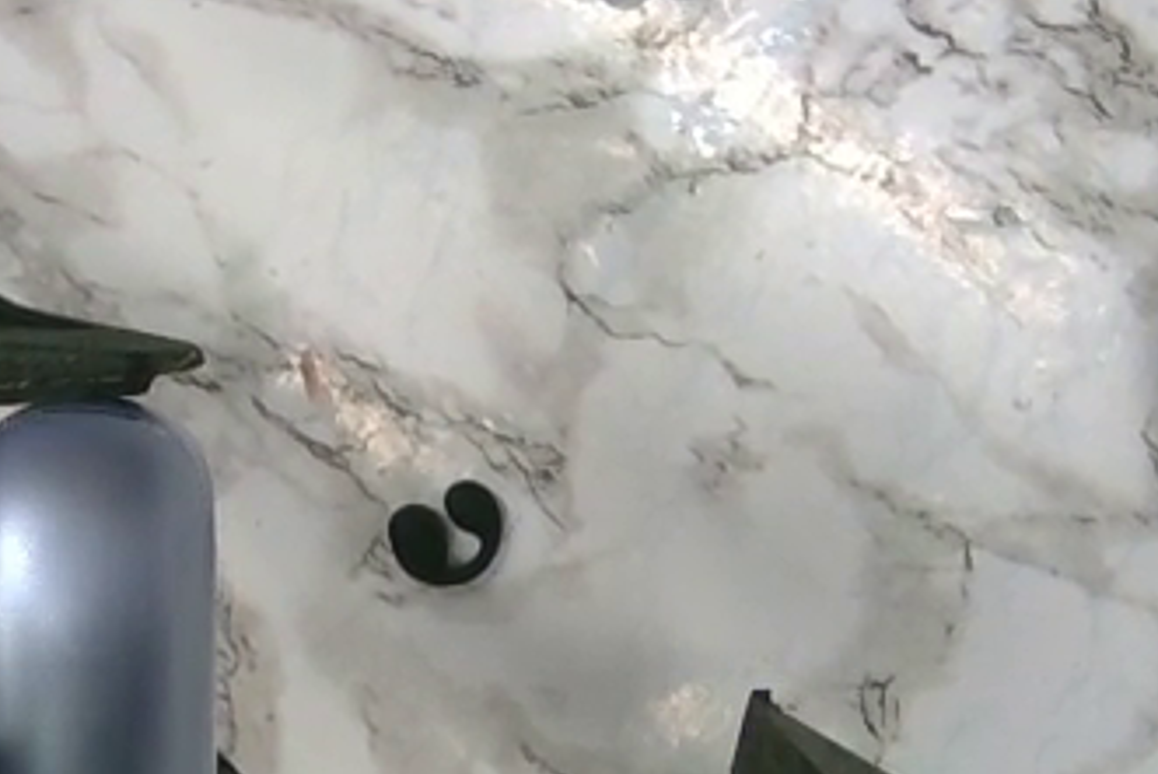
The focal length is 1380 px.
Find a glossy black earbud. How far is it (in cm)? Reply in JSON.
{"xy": [418, 530], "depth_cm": 32.3}
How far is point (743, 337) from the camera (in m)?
0.297
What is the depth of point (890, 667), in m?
0.284
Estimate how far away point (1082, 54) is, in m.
0.266
